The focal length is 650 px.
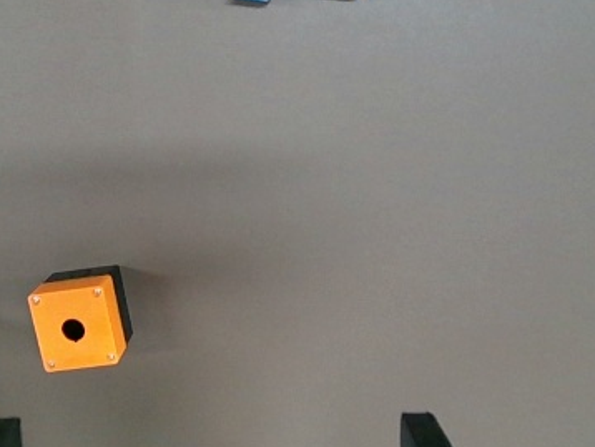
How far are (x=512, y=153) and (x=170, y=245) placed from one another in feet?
1.116

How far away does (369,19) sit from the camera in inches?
22.90

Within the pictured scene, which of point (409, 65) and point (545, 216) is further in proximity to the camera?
point (545, 216)

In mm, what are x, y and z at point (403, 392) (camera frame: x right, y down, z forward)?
(108, 174, 679)

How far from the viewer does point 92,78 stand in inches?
23.23

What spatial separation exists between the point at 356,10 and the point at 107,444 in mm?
514

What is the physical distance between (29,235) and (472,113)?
1.465ft

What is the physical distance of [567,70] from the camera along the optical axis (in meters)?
0.598

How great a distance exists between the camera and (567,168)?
62.1 cm

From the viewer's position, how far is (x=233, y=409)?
26.82 inches

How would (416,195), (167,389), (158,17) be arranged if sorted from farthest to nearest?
(167,389)
(416,195)
(158,17)

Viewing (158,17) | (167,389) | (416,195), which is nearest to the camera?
(158,17)

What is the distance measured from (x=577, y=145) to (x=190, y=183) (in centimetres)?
36.7

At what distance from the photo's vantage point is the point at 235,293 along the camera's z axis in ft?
2.125

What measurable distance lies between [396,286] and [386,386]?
0.357 feet

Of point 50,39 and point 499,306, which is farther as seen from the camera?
point 499,306

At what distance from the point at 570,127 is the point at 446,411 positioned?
0.311m

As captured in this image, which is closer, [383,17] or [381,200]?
[383,17]

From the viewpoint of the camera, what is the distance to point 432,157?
616mm

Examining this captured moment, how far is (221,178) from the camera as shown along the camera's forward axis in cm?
61.7

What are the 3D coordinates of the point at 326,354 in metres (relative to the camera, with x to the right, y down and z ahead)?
(0.029, 0.133, 0.667)

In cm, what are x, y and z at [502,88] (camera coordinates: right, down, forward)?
(18.9, -12.5, 60.1)

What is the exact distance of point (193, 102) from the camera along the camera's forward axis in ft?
1.961
